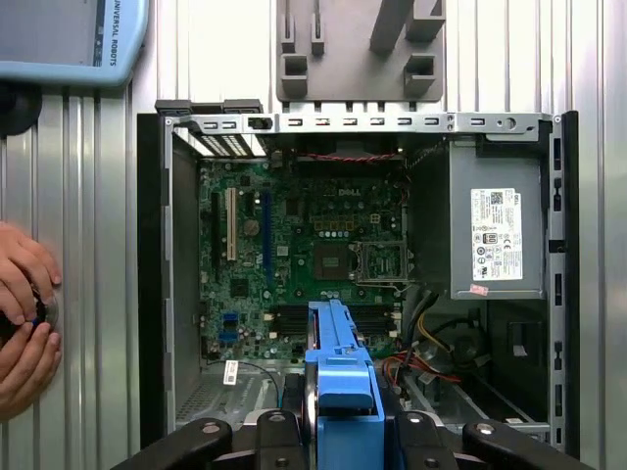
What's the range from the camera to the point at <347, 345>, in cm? 16.7
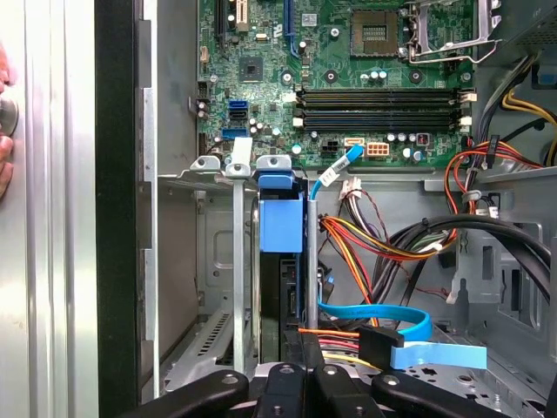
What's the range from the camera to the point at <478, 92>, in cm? 31.1
